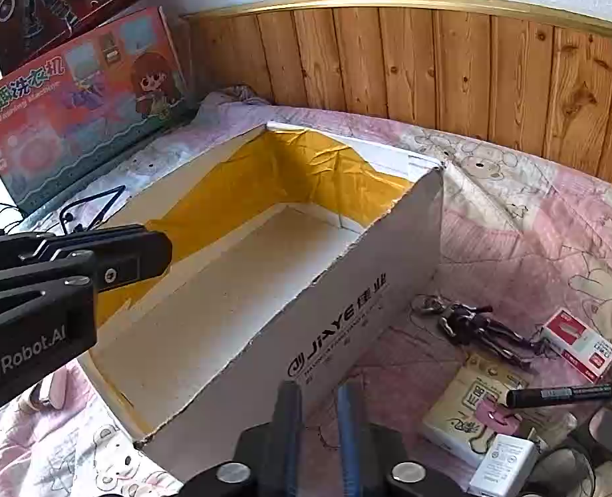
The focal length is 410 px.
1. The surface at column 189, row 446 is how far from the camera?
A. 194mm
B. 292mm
A
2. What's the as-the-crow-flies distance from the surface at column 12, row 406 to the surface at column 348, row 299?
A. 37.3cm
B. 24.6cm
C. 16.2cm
A
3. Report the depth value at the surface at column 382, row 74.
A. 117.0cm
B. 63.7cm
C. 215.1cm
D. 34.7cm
B
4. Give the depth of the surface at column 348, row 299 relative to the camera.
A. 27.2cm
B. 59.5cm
A
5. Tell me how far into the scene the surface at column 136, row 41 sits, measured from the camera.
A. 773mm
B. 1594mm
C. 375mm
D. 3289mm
A
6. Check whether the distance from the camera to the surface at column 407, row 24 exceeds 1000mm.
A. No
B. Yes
A
